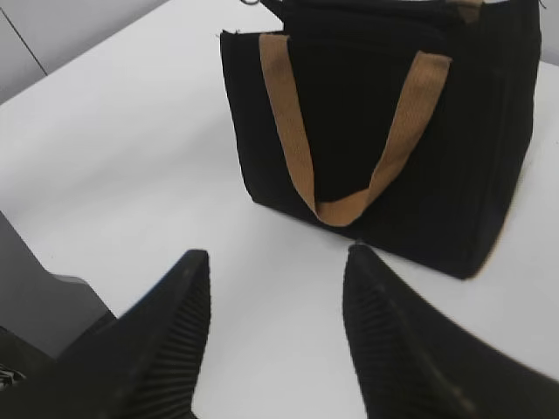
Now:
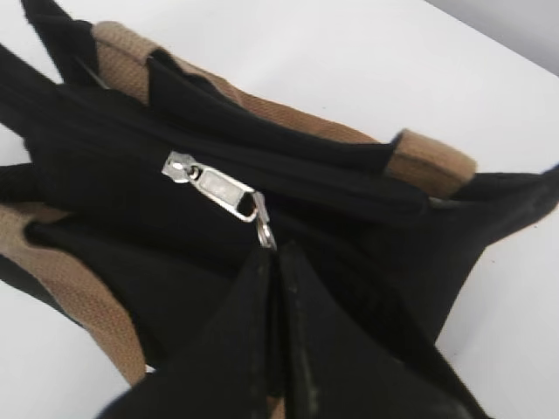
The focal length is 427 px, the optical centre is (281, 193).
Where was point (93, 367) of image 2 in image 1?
[266, 238]
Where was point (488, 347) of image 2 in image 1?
[546, 202]
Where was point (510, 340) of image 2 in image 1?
out of view
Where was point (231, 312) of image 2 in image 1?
on the gripper
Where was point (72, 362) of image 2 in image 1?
[251, 237]
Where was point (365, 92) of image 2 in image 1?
hidden
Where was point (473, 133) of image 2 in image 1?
hidden
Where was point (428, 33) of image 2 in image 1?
hidden
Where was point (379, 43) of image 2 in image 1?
hidden
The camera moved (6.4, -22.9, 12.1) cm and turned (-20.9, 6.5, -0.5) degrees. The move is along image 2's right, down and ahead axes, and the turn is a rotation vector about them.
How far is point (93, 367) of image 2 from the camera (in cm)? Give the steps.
In image 1: (266, 238)
Lens distortion: small
With the camera's turn undone = (266, 238) rotated by (20.9, -6.5, 0.5) degrees = (216, 79)
Parallax in y = 79 − 367 = -288 px
Pixels from centre = 79 − 193 = -114 px
Depth = (focal length × move down − pixels from centre × move ahead) / parallax = (427 × (-22.9) − (-114) × 12.1) / (-288) = (-9778.3 − (-1379.4)) / (-288) = -8398.9 / (-288) = 29.2 cm
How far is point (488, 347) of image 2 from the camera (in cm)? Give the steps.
In image 1: (546, 202)
Lens distortion: small
With the camera's turn undone = (546, 202) rotated by (20.9, -6.5, 0.5) degrees = (496, 47)
Parallax in y = 47 − 347 = -300 px
Pixels from centre = 47 − 193 = -146 px
Depth = (focal length × move down − pixels from centre × move ahead) / parallax = (427 × (-22.9) − (-146) × 12.1) / (-300) = (-9778.3 − (-1766.6)) / (-300) = -8011.7 / (-300) = 26.7 cm
